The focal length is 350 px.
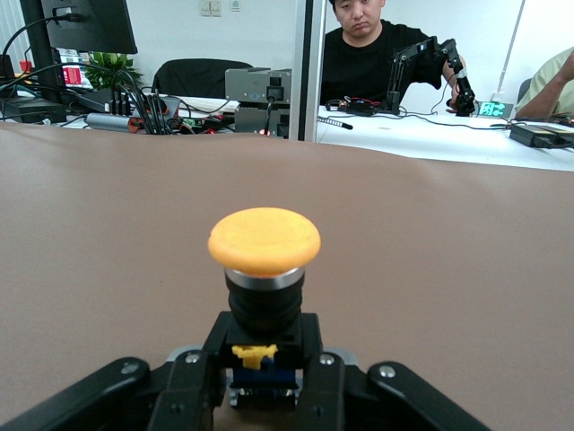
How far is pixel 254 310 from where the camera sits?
11.6 centimetres

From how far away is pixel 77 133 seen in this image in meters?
0.59

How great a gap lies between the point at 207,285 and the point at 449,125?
881 mm

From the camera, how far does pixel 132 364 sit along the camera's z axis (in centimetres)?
11.4

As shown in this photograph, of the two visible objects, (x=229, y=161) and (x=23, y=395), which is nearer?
(x=23, y=395)

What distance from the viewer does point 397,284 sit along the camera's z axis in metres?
0.23

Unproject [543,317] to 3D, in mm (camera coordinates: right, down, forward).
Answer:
(150, 58, 205)

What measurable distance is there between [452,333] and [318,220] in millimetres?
152

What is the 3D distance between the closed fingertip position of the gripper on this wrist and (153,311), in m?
0.07

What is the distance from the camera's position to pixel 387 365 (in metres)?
0.11

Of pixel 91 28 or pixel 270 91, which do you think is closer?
pixel 270 91

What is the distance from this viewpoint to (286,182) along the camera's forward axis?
404mm

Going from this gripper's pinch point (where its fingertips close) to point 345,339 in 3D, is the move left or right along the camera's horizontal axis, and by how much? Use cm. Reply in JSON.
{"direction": "right", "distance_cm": 4.0}

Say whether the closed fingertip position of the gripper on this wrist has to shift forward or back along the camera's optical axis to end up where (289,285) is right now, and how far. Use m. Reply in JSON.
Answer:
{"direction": "back", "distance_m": 0.051}

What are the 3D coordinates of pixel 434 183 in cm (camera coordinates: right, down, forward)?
(17.7, -4.4, 42.5)

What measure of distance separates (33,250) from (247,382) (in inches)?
8.33

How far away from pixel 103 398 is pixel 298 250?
0.232 ft

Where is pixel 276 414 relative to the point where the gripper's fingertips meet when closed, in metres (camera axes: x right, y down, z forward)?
(0.005, 0.018, -0.023)

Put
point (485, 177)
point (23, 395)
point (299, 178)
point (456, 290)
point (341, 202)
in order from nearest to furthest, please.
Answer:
point (23, 395) → point (456, 290) → point (341, 202) → point (299, 178) → point (485, 177)

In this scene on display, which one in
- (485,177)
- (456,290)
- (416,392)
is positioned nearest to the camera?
(416,392)

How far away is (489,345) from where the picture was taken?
0.18 metres

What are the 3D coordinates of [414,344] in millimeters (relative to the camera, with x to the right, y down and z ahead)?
(65, 65, 180)

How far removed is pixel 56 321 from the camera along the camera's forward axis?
0.18 meters

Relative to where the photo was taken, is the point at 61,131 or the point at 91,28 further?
the point at 91,28

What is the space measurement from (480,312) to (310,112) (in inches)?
15.36

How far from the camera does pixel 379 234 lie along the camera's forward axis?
294 mm

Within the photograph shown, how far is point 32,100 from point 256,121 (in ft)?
1.68
